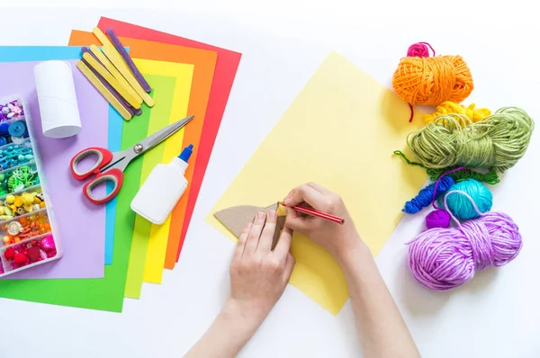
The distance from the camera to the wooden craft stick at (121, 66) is 36.2 inches.
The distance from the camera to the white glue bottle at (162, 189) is 34.3 inches.
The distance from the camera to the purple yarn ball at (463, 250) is 32.9 inches.
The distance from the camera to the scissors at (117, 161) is 35.1 inches.
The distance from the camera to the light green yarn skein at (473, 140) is 33.8 inches.
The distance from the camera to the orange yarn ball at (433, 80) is 34.2 inches.
